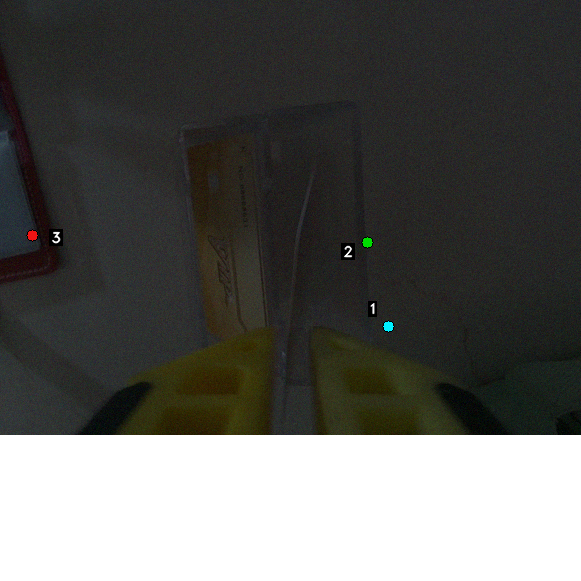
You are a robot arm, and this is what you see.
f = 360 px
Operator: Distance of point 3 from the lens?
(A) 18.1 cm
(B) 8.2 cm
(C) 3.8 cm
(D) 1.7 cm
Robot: (A) 18.1 cm
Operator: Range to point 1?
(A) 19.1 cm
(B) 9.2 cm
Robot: (A) 19.1 cm
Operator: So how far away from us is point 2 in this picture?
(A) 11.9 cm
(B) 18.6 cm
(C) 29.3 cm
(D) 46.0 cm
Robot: (B) 18.6 cm
